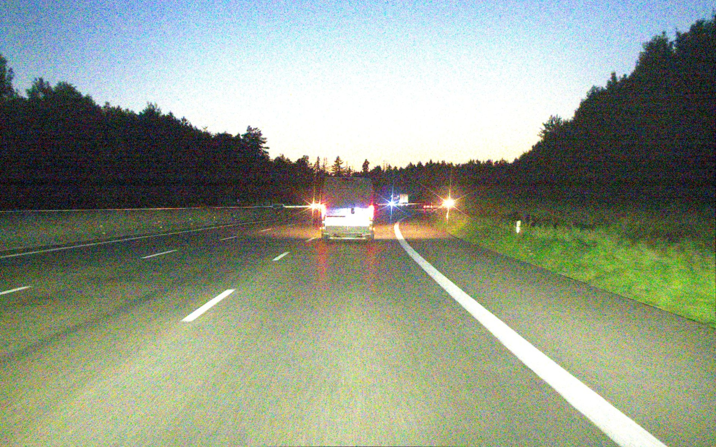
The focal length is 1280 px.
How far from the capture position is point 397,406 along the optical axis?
9687 mm

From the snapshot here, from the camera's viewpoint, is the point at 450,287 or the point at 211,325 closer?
the point at 211,325

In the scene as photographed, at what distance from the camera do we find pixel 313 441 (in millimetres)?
8181

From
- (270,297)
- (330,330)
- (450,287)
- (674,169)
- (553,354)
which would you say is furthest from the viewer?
(674,169)

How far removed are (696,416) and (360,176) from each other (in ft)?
123

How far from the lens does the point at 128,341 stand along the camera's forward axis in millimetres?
13793

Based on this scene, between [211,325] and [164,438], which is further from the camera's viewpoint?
[211,325]

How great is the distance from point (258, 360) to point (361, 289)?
1024 centimetres

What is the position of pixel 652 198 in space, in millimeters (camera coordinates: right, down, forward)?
(9630, -655, 41399)

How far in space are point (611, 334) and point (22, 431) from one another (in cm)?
858

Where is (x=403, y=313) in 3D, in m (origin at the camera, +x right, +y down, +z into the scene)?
(0.65, 1.30, 17.55)

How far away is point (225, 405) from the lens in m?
9.61

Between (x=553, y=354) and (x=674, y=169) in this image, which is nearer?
(x=553, y=354)

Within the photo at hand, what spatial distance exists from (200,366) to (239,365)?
39cm

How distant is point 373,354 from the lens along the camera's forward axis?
510 inches

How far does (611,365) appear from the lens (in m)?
12.4

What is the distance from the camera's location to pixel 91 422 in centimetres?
882

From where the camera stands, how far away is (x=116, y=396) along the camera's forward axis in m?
9.90

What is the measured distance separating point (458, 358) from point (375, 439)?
449 centimetres

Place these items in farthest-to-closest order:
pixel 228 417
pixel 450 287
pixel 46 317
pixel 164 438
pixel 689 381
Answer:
pixel 450 287 → pixel 46 317 → pixel 689 381 → pixel 228 417 → pixel 164 438

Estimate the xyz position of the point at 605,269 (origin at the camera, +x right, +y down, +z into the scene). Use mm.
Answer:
(5078, 1032, 25955)

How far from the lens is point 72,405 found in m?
9.57

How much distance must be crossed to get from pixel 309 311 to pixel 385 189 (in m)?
29.0
